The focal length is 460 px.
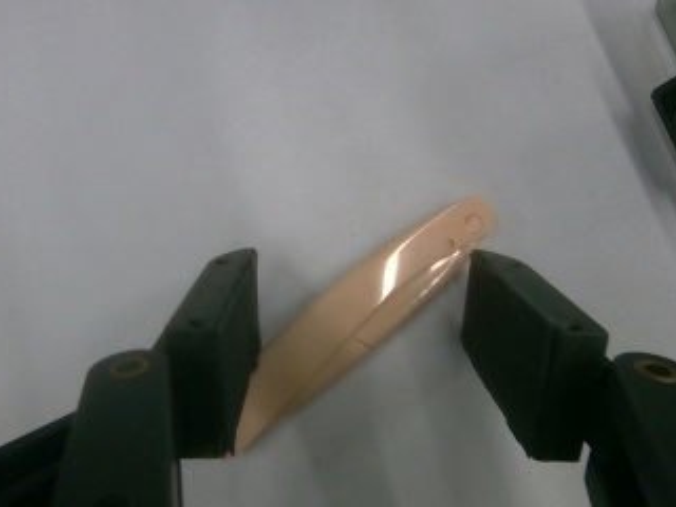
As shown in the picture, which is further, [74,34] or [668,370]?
[74,34]

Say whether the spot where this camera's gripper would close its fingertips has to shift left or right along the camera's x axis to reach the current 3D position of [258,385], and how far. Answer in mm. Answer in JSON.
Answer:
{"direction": "left", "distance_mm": 22}

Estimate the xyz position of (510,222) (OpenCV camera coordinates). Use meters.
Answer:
(0.042, -0.007, 0.114)

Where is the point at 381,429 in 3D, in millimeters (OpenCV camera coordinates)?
(10, 40, 105)

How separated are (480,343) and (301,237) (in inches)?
1.91

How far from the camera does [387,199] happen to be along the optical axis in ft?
0.374

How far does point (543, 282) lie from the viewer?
0.081 metres

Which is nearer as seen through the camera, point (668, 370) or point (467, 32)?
point (668, 370)

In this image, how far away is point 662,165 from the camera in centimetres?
11.7

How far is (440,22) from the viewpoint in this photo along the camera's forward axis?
0.400 feet

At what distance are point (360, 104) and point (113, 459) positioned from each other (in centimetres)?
9.7

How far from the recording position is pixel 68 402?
0.105 meters

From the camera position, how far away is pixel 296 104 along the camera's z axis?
11.7 centimetres

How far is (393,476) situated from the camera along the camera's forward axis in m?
0.104

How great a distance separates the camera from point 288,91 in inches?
4.64

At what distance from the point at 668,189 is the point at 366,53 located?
0.083m

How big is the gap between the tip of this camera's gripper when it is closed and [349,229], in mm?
13

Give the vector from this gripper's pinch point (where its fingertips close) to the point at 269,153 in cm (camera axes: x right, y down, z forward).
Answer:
(-2.2, -3.2, 0.3)

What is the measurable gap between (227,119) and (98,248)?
0.045 meters

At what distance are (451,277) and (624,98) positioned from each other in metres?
0.065

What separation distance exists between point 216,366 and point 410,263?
0.055 m

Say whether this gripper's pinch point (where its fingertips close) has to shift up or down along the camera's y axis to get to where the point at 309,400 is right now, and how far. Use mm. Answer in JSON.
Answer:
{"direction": "down", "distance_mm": 27}

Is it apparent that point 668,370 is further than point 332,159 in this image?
No

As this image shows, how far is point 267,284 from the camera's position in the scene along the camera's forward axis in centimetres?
11.0

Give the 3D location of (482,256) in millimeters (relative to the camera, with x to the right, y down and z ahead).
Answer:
(28, 1, 89)
